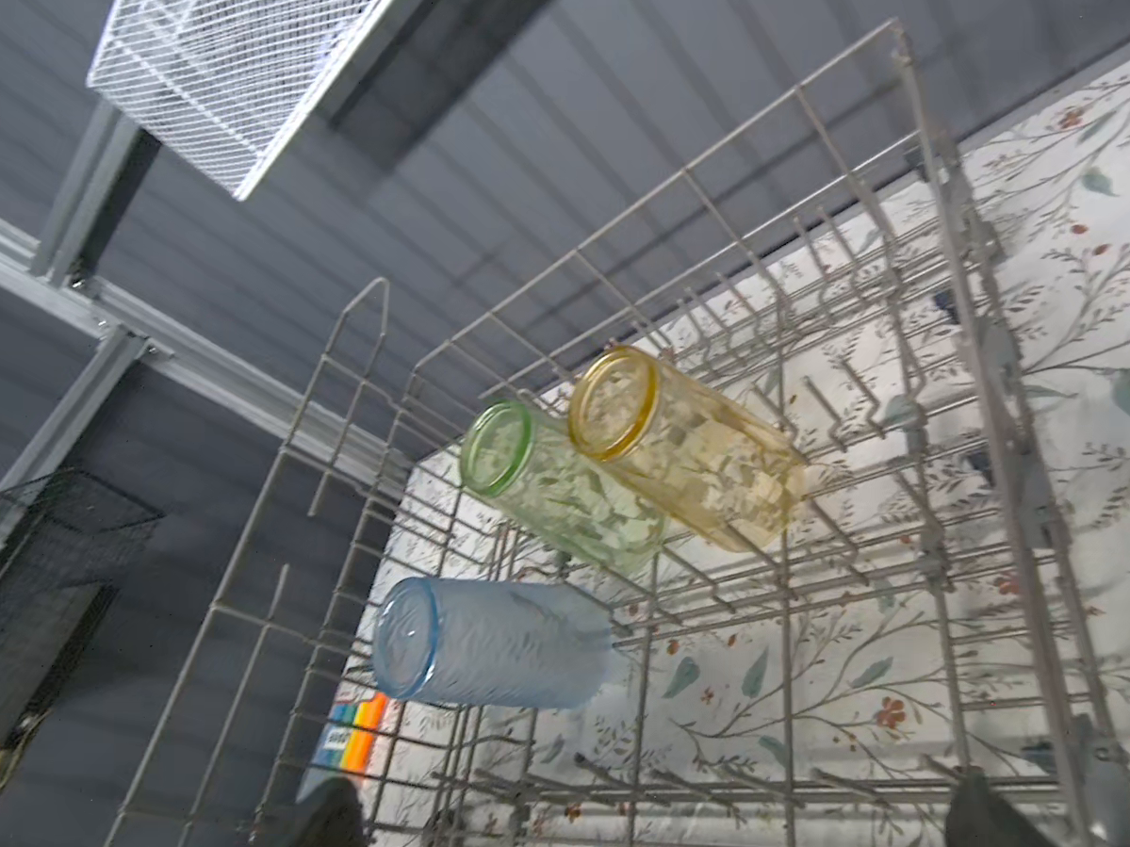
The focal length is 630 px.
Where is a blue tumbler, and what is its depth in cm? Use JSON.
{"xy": [470, 643], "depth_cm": 37.4}
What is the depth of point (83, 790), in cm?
65.0
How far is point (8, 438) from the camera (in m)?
0.682
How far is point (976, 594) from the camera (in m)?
0.342
